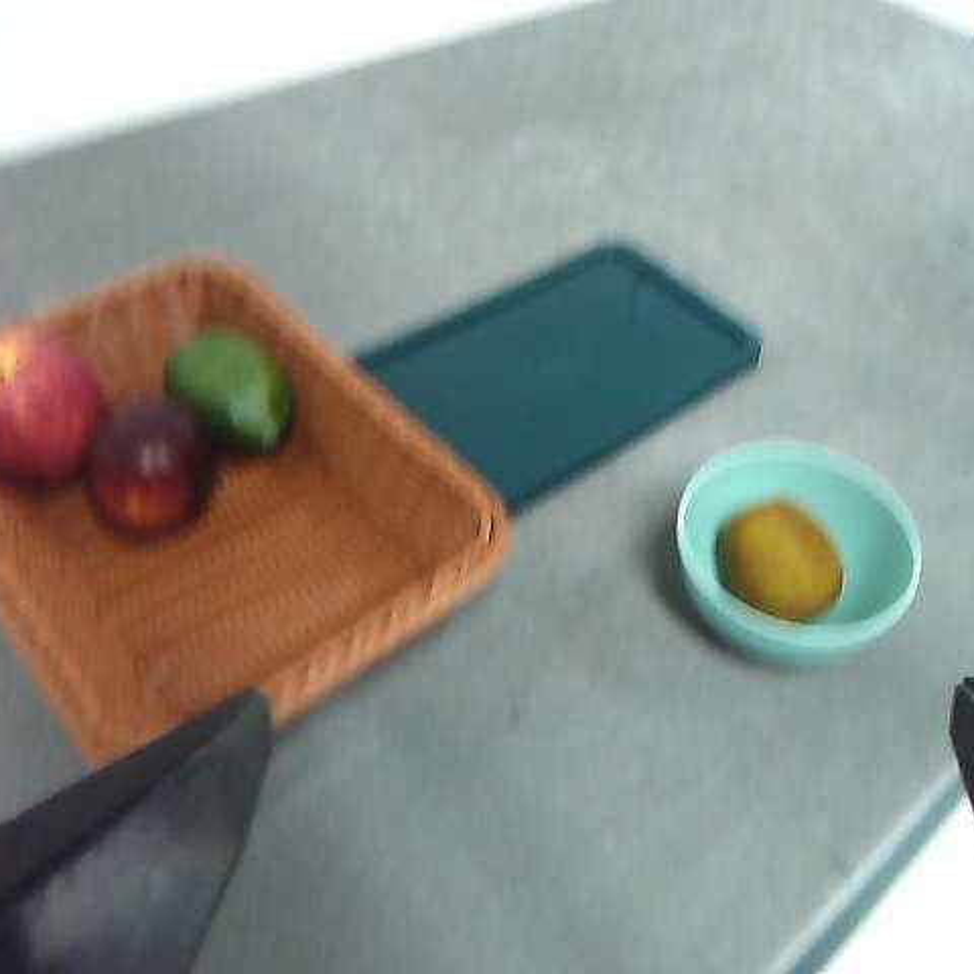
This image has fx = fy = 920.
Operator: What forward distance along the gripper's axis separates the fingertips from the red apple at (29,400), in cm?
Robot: 32.9cm
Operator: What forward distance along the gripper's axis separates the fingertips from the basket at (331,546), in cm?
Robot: 33.8cm
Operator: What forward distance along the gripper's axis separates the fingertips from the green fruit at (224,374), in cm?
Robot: 37.1cm
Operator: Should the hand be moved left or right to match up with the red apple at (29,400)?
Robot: left
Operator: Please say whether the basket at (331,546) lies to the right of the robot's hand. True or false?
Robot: false
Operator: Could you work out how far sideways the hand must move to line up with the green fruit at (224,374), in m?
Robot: left by 0.207m
